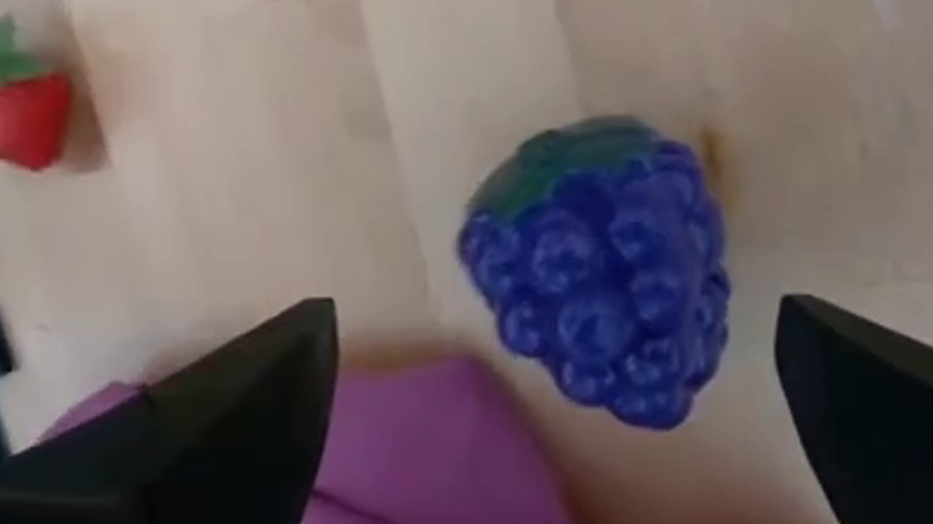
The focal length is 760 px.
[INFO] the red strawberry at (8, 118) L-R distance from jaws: 13.9 cm to the left
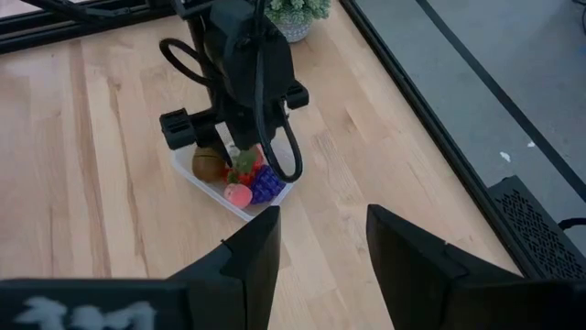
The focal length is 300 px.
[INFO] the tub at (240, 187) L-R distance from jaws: 8.6 cm to the left
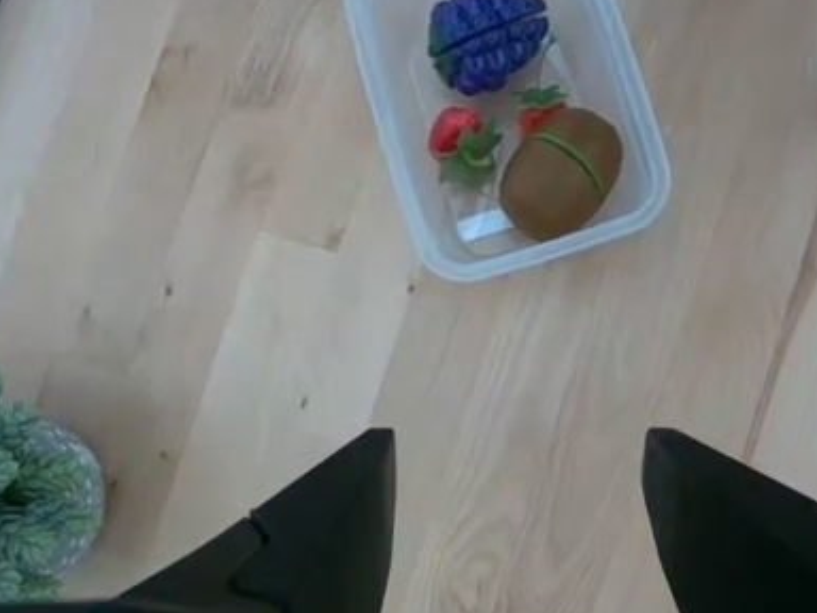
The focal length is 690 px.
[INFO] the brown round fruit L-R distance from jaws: 3.4 cm to the right
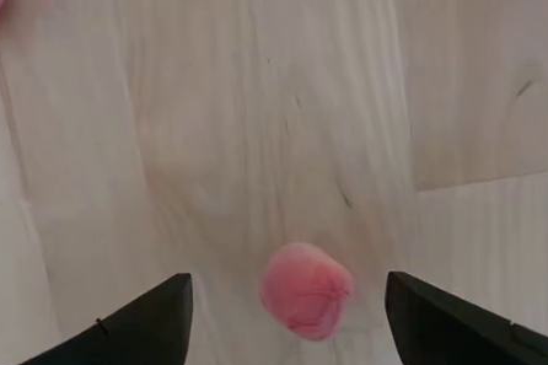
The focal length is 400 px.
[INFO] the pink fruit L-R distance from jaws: 0.7 cm to the right
